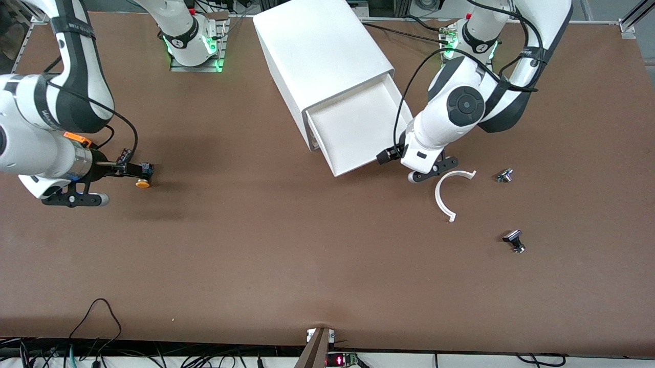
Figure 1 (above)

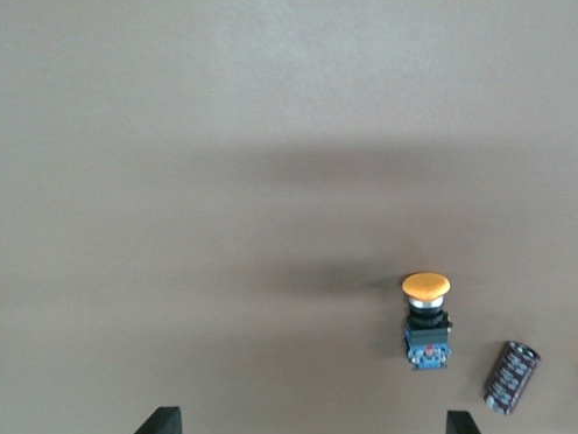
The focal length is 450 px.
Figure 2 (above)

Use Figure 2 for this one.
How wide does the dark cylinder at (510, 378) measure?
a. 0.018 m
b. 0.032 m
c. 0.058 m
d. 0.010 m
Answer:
b
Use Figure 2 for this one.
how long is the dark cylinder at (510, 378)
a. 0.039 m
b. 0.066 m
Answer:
b
